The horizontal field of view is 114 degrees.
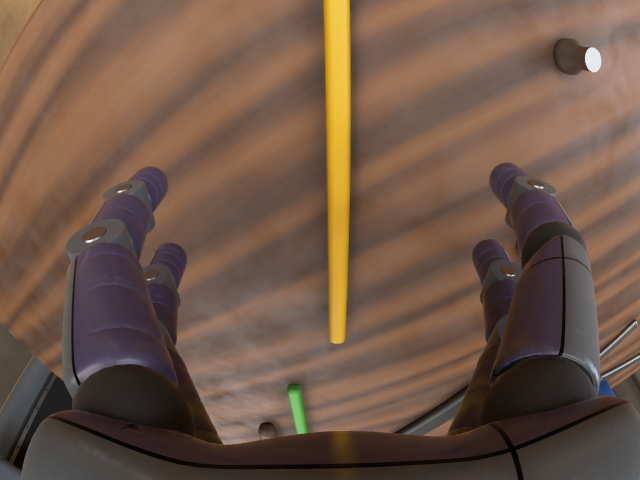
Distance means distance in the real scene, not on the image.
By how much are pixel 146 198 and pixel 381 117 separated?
0.14 meters

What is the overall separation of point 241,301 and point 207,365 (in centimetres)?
11.4

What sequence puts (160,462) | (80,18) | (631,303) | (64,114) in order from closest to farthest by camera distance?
(160,462)
(80,18)
(64,114)
(631,303)

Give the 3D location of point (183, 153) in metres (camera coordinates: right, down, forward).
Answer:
(-0.090, -0.057, 0.193)

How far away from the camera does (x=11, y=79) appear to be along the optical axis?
0.15 meters

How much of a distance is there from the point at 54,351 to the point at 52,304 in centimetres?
12.6

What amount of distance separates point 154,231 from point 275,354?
0.532 feet

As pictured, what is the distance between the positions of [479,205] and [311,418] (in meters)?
0.33

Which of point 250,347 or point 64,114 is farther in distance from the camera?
point 250,347

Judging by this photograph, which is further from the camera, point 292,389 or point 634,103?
point 292,389

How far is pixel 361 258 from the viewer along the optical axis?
0.23m

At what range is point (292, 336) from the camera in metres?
0.28

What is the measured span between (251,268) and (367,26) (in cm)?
18.5

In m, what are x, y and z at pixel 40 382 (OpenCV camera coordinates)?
(-0.702, 0.358, 0.531)

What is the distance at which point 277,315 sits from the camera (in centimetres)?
26.8

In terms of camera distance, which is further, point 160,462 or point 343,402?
point 343,402

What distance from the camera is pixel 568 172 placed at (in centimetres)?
19.1

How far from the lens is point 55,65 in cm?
15.1

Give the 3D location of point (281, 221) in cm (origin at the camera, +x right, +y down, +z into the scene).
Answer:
(-2.6, -1.3, 21.9)

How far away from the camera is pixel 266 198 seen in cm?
21.0

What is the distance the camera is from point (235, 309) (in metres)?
0.27

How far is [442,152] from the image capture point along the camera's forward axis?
0.19 metres

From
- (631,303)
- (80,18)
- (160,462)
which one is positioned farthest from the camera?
(631,303)
